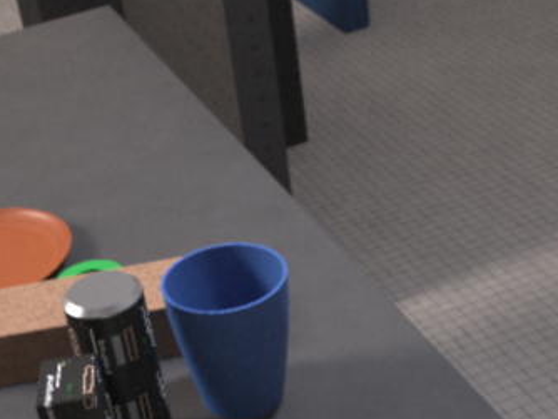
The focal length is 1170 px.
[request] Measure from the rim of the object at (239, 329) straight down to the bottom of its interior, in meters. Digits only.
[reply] 0.097
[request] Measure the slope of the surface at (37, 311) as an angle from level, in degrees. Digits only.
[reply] 0
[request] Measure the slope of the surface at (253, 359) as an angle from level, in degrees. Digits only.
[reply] 82
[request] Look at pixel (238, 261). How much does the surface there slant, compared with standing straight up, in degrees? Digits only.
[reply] 4
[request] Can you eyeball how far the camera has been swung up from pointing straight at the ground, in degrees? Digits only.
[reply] 61
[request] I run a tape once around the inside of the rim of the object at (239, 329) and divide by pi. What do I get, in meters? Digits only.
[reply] 0.083
